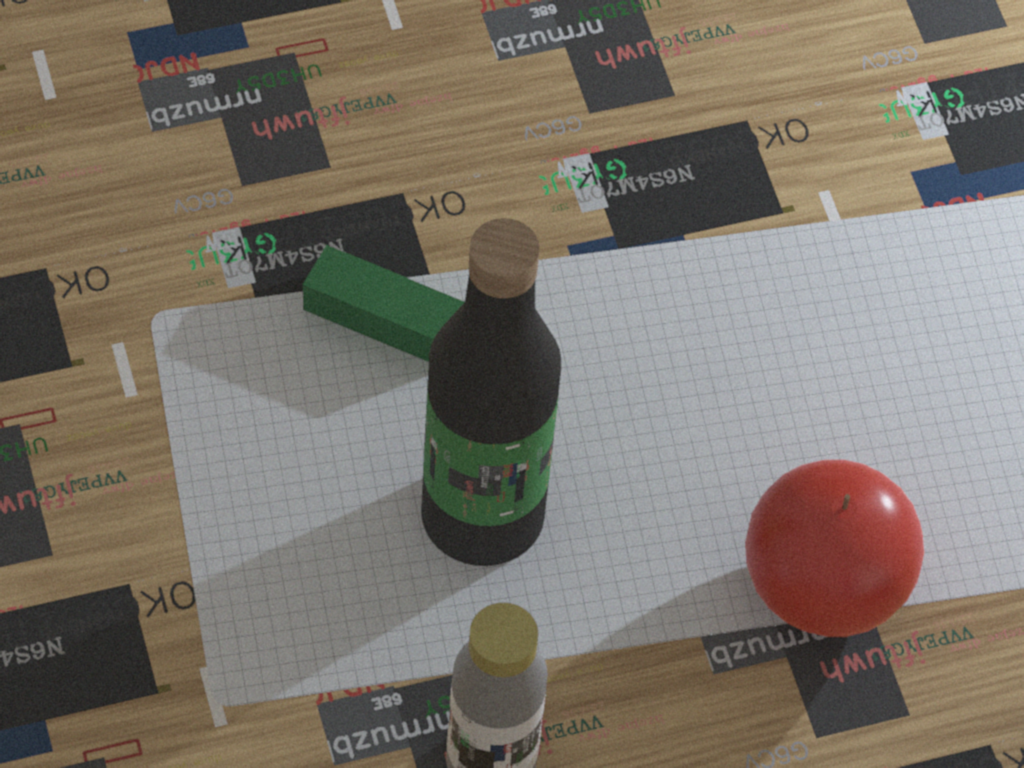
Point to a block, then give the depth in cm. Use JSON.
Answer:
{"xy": [376, 302], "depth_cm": 178.3}

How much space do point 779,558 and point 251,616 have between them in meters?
0.25

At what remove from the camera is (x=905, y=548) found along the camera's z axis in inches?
66.06

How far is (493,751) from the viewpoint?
1.63 metres

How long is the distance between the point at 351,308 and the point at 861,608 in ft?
0.98

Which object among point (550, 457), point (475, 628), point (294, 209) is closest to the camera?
point (475, 628)

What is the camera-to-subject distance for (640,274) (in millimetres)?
1827

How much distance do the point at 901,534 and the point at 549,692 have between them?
18.1 cm

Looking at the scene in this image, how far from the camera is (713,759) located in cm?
168.9

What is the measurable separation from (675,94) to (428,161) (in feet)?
0.45

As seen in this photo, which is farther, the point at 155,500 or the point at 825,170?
the point at 825,170

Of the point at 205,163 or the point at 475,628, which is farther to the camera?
the point at 205,163

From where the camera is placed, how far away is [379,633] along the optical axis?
5.624ft

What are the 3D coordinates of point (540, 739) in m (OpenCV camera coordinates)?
(0.013, 0.166, 1.690)

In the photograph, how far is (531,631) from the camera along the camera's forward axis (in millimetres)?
1576

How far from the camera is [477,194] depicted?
1.85 metres

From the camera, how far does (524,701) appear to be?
159.5cm

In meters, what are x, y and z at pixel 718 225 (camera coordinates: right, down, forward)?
(0.105, -0.081, 1.845)
